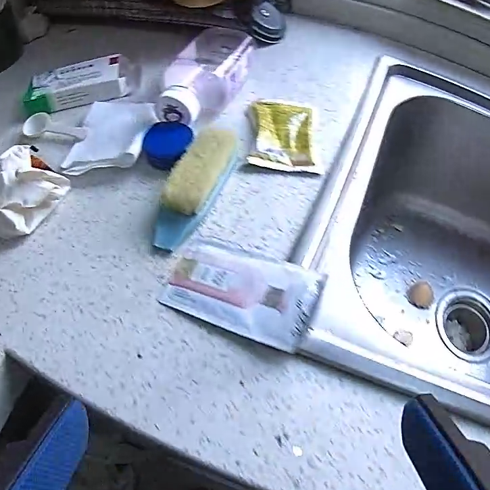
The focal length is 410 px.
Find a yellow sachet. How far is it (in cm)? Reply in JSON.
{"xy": [283, 136], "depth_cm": 35.1}
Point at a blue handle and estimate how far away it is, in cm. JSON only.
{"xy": [178, 228], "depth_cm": 29.3}
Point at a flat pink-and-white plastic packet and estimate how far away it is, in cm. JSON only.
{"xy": [243, 296], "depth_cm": 27.0}
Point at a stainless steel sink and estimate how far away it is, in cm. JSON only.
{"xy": [378, 107], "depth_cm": 39.7}
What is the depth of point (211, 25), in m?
0.433
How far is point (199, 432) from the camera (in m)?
0.231
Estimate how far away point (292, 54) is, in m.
0.440
